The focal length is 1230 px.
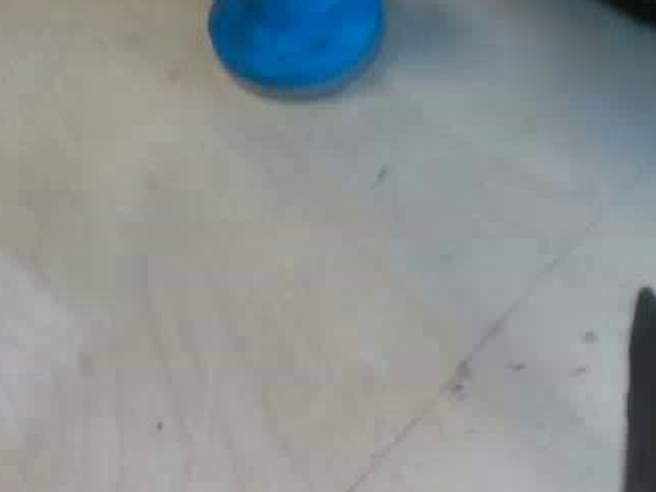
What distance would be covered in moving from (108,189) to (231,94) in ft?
0.150

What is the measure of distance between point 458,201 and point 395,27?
6.3 centimetres

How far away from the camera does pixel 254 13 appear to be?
1.088 feet

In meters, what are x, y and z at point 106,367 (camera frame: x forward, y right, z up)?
(0.320, -0.057, -0.031)

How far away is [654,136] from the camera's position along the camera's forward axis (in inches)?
12.92

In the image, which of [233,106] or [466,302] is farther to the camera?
[233,106]

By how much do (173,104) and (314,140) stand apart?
0.046 m

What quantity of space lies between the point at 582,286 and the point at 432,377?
4.4 cm

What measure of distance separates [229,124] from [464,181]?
2.77 inches

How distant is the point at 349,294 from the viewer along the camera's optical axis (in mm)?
319

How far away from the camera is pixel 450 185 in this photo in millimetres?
331

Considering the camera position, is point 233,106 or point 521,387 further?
point 233,106

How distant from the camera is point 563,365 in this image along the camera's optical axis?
0.301m

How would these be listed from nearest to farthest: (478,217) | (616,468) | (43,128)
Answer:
(616,468)
(478,217)
(43,128)

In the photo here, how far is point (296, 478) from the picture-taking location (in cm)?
29.7

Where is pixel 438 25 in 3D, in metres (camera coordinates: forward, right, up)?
(0.358, 0.032, 0.064)

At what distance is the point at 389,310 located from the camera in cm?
31.5

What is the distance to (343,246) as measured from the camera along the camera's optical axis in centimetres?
32.6

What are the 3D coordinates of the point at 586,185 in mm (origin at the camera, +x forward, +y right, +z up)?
(324, 67, 16)

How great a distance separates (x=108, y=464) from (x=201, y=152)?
9.3cm

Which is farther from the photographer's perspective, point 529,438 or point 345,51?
point 345,51

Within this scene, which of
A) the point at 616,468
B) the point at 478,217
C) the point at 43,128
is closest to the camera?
the point at 616,468

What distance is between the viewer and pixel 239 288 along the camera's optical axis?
12.79 inches
